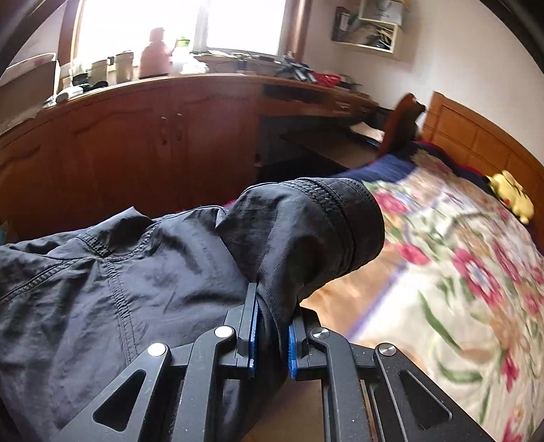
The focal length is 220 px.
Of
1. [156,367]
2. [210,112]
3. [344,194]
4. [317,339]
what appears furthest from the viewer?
[210,112]

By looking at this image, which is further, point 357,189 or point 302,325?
point 357,189

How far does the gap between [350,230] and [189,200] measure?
3.240ft

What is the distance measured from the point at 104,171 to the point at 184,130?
0.352m

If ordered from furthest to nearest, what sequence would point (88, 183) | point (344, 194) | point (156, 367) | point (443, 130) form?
point (443, 130) > point (88, 183) > point (344, 194) > point (156, 367)

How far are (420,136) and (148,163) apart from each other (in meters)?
1.598

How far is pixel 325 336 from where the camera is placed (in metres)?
0.072

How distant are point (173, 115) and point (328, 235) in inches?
32.73

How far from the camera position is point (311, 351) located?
68mm

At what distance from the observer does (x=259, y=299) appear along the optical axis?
95mm

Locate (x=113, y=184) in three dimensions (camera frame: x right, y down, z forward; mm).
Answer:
(-592, -148, 671)

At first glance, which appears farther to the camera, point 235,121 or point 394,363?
point 235,121

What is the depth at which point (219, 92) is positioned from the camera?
2.592 feet

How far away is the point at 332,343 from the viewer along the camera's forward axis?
0.067 m

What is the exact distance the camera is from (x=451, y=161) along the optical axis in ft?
3.321

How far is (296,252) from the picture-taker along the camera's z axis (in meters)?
0.095

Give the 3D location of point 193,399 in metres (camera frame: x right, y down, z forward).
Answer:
(-0.020, 0.045, 0.040)

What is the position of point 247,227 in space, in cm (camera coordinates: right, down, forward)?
(-1.3, 0.4, 11.8)

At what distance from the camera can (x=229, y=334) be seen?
0.232ft

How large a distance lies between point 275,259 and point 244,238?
3.1 centimetres

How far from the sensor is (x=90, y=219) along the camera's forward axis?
65.1 centimetres

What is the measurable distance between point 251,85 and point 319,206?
0.999 metres

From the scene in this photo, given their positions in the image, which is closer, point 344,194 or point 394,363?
point 394,363
